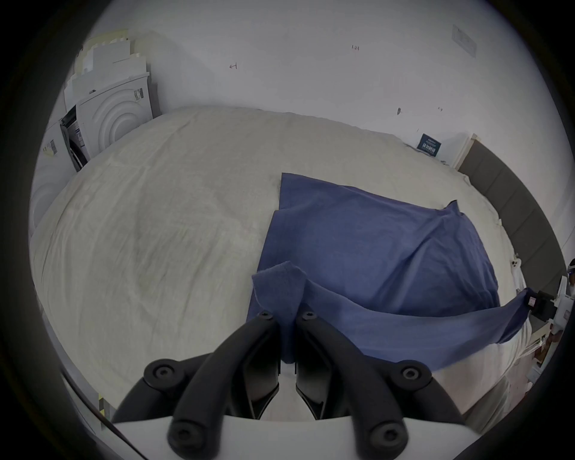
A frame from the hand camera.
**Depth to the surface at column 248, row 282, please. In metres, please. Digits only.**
0.193

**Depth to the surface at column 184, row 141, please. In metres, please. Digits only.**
0.413

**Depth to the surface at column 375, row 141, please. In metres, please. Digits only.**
0.608

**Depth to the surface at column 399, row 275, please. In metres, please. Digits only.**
0.215

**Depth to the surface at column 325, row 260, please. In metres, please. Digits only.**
0.220

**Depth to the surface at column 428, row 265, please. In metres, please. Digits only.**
0.234

